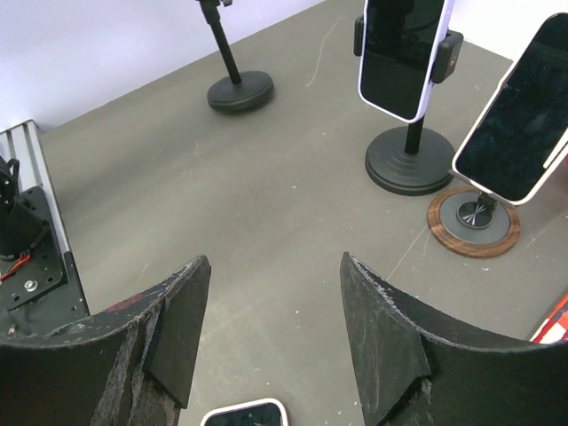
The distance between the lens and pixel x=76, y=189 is 51.8 centimeters.
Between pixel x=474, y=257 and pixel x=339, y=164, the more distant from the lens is pixel x=339, y=164.
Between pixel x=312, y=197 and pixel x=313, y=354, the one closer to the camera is pixel x=313, y=354.
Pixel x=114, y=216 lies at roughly 47.2 centimeters from the camera.
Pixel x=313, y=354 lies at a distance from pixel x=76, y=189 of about 42.5 centimeters.
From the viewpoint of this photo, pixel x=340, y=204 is 42.9 centimeters away.
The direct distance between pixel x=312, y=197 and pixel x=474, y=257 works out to 19.3 centimeters.
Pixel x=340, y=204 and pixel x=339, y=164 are 6.7 centimeters apart.
